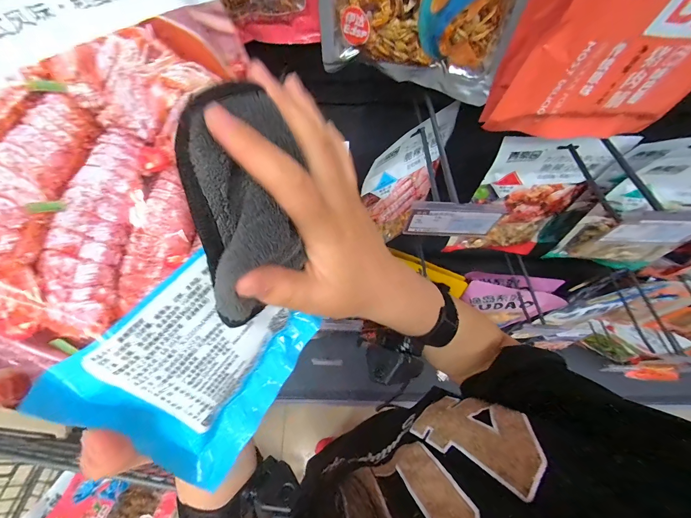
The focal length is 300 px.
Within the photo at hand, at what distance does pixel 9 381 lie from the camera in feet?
0.33

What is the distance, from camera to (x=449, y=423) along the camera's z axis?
269mm

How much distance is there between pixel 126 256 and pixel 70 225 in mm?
19

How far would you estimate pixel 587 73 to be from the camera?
24.6 centimetres

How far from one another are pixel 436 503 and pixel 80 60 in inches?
12.01

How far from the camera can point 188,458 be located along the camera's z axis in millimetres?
154

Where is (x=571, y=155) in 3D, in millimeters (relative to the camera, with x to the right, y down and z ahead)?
(295, -135, 392)

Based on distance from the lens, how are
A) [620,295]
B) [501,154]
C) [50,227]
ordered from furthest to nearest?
[620,295], [501,154], [50,227]

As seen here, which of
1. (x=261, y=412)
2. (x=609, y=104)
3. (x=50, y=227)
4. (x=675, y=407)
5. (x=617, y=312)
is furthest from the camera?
(x=675, y=407)

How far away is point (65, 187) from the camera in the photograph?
0.10m

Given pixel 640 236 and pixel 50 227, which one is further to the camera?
pixel 640 236

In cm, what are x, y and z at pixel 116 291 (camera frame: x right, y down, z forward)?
(-8.7, 1.2, 11.5)

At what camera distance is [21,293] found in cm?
9.6

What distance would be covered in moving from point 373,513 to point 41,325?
9.29 inches

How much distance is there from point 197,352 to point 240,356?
0.083 feet

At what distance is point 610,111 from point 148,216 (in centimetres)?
38.5

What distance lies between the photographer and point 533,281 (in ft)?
2.12

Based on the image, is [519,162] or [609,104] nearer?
[609,104]

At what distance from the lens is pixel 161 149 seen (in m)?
0.12

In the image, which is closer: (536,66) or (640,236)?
(536,66)

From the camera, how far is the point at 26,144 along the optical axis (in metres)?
0.09

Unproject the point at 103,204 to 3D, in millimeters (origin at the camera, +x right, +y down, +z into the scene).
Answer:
(-88, -20, 109)

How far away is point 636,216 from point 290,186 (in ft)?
1.77
